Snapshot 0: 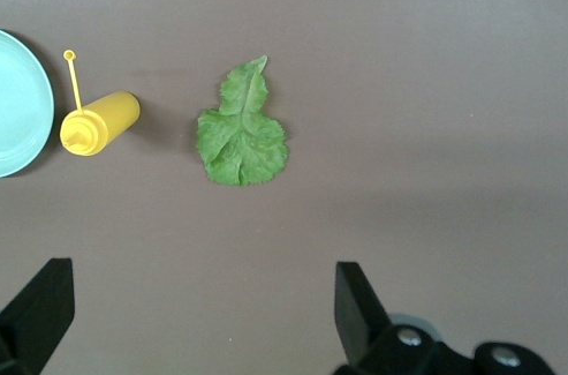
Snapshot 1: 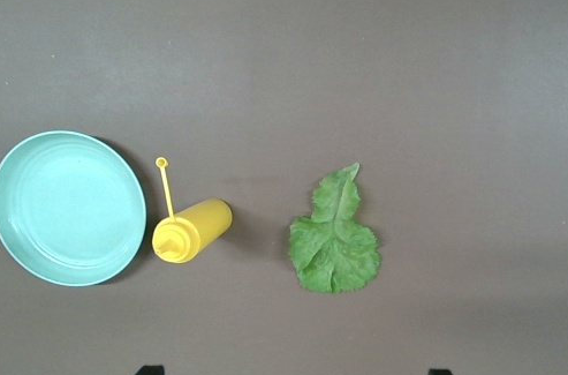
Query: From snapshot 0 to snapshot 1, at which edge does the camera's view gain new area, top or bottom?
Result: top
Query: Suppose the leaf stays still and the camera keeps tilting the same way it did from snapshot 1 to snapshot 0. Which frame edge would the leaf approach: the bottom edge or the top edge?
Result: the top edge
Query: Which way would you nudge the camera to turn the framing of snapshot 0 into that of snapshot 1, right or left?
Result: left
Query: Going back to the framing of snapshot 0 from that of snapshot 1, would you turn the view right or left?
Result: right
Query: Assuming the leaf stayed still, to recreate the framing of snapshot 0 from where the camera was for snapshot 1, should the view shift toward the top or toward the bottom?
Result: toward the bottom
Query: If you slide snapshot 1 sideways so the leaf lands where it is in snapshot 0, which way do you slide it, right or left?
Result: left
